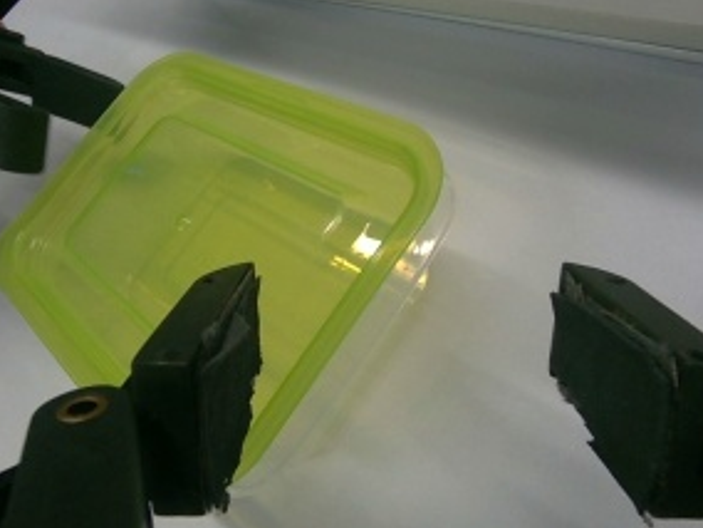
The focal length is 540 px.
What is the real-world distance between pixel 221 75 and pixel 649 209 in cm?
15.0

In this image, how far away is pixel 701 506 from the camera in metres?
0.070

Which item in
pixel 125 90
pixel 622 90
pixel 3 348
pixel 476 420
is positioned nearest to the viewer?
pixel 476 420

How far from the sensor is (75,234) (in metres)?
0.205

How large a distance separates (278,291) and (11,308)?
6.26 inches

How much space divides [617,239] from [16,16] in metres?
0.476

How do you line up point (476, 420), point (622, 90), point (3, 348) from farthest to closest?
point (3, 348)
point (622, 90)
point (476, 420)

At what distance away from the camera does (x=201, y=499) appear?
2.76 inches

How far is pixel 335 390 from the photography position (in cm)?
17.6

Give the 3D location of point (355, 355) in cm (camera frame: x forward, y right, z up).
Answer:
(17.9, 0.1, -3.1)

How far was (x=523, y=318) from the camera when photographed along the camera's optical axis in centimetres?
16.2

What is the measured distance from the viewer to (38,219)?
202mm

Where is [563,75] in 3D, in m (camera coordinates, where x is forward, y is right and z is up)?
(0.194, 0.077, 0.068)

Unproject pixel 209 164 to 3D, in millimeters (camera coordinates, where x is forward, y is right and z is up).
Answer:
(209, -55, 38)

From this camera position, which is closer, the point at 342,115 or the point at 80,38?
the point at 342,115

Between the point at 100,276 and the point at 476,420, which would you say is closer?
the point at 476,420

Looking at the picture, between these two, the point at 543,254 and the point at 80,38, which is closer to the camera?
the point at 543,254

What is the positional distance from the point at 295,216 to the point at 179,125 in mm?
60

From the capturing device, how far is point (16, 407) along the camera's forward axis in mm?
233

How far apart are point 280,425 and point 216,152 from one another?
0.402 ft

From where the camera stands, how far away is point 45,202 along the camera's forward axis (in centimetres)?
20.4

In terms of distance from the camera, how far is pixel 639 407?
0.074 meters
